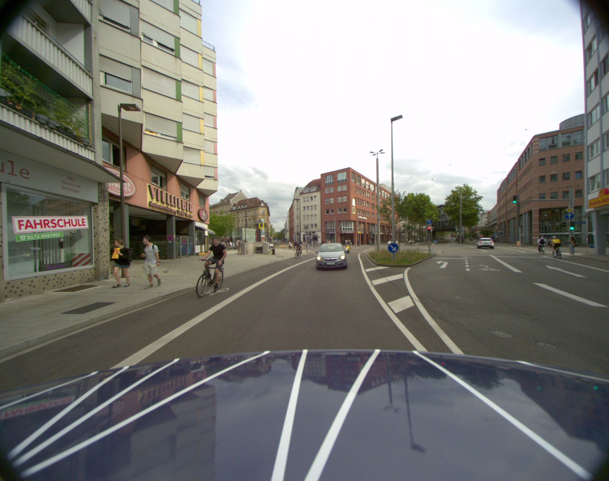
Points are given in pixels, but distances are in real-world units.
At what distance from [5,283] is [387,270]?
13.4m

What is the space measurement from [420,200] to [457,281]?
2427 inches

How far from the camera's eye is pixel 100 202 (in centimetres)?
821

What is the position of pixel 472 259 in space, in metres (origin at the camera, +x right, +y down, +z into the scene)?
(13.31, 1.36, 17.04)

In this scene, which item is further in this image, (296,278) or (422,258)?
(422,258)

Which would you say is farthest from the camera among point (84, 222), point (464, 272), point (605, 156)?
point (605, 156)

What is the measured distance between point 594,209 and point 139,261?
31.3 meters

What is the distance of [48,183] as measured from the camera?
20.8ft

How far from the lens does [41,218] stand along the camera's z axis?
6898mm

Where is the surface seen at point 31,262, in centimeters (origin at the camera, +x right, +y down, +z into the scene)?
(-847, 60, 661)

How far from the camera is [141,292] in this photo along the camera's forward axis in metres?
7.13

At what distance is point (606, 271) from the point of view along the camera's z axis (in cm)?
1112

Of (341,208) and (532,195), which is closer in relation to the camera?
(532,195)

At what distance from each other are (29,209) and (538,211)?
199ft

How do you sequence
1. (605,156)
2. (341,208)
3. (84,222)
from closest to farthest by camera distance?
(84,222), (605,156), (341,208)

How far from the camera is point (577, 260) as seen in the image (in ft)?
53.4

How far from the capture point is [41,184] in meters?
6.15

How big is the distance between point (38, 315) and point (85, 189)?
4.75m

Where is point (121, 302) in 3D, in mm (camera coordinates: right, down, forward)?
(-5187, 1684, 6016)

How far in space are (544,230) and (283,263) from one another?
53.9 m

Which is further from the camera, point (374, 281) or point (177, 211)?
point (177, 211)

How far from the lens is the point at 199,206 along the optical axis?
22.7m

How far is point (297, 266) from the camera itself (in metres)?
14.7
